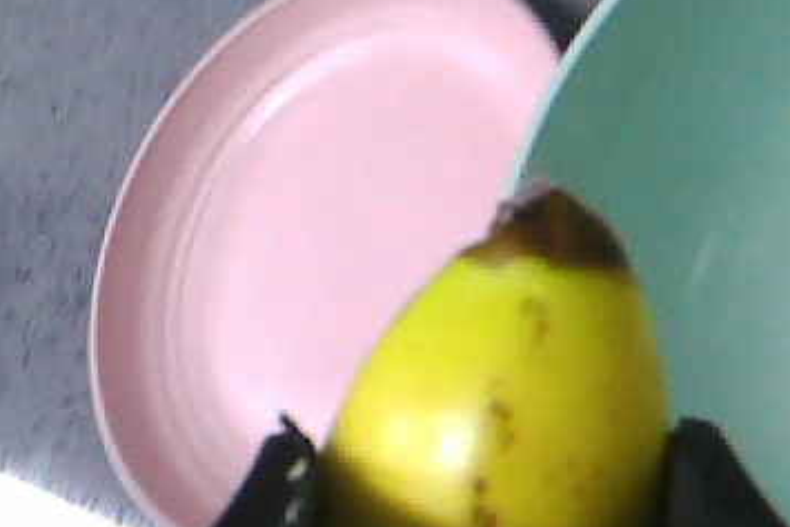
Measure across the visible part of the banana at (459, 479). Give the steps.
Actual span ≈ 3.3 cm
Endpoints: (322, 467), (654, 498)
Apparent span = √((654 − 322)² + (498 − 467)²) = 333 px
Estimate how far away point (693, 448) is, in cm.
10.5
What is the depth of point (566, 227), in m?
0.108
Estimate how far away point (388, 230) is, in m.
0.363
